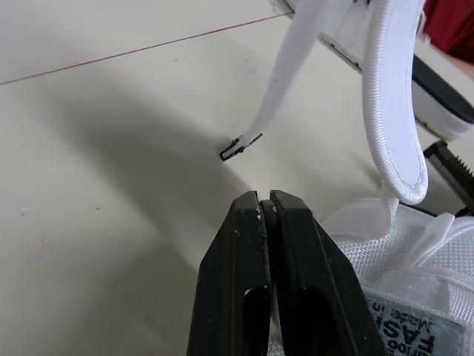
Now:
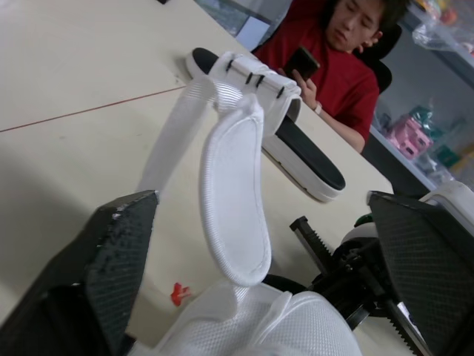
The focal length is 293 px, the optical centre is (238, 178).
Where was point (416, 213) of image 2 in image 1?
on the gripper
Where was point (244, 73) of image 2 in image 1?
out of view
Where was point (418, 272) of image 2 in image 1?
on the gripper
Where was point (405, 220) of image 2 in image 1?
on the gripper
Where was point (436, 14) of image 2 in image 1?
out of view
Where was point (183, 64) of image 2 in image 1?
out of view
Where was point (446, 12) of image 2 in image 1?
out of view
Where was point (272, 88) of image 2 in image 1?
out of view
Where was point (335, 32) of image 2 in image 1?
out of view
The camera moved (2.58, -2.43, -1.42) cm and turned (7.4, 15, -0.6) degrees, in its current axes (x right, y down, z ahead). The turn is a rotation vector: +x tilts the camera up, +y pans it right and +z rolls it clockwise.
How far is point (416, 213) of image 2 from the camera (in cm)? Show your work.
Match in image 1: it moves with the camera, so can't triangulate
Depth: about 7.5 cm
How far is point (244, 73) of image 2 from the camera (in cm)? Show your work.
Match in image 1: out of view, so can't triangulate
Depth: about 32.4 cm
